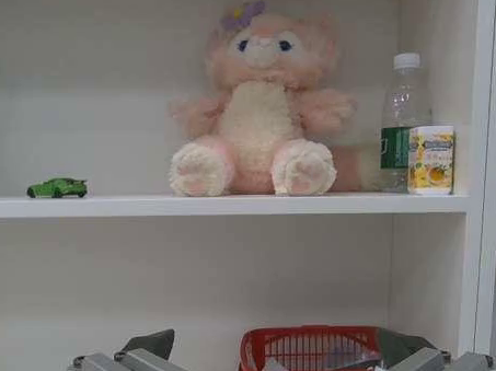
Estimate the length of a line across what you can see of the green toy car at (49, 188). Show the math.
True size ≈ 7.9 cm
Edges: (27, 188), (87, 188)
Size in the image = 87 − 27 = 60 px
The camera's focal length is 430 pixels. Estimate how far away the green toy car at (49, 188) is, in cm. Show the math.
Distance = focal length × true size / size in the image = 430 × 7.9 / 60 = 56.6 cm
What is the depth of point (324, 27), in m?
0.603
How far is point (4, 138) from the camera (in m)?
0.684
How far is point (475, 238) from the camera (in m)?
0.481
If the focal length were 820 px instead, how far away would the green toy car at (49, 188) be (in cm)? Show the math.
Distance = focal length × true size / size in the image = 820 × 7.9 / 60 = 108.0 cm
